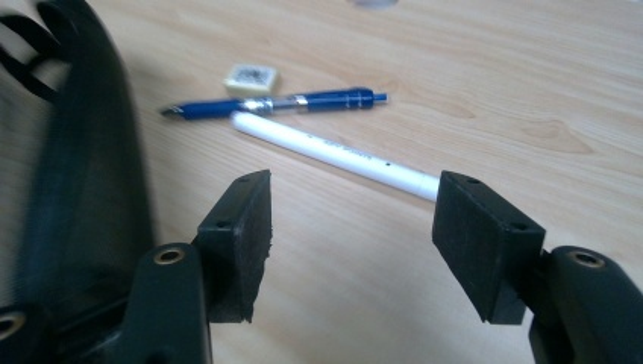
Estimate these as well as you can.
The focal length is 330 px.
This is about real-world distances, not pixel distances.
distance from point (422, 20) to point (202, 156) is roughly 21 centimetres
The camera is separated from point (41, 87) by 22 centimetres.
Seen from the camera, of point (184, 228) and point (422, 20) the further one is point (422, 20).
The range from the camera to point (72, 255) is 9 centimetres.
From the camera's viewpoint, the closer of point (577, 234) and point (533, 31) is point (577, 234).
